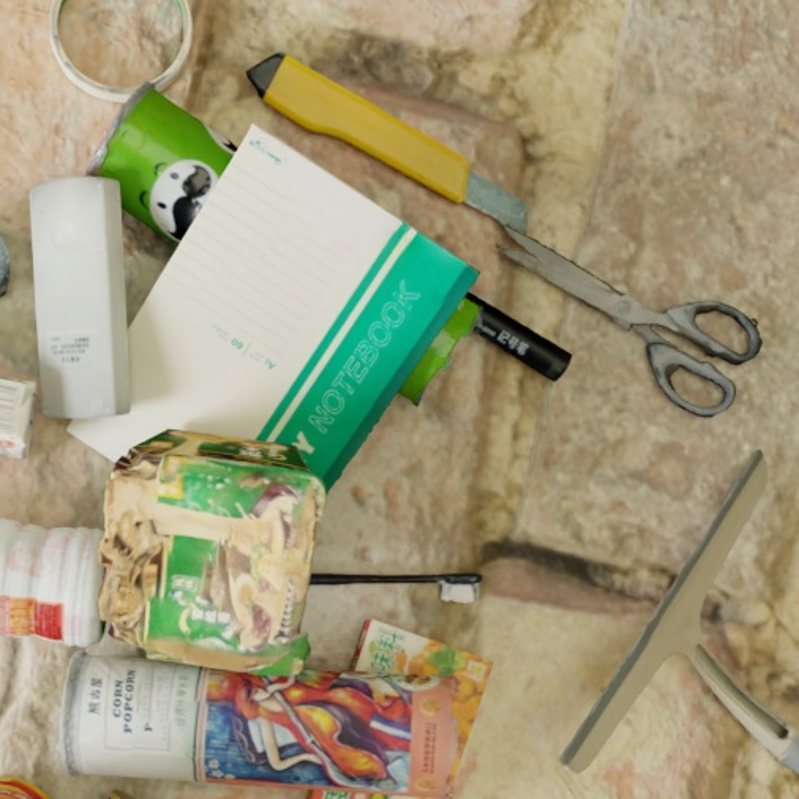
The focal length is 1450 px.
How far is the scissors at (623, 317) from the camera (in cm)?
88.2
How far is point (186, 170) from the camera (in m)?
0.805
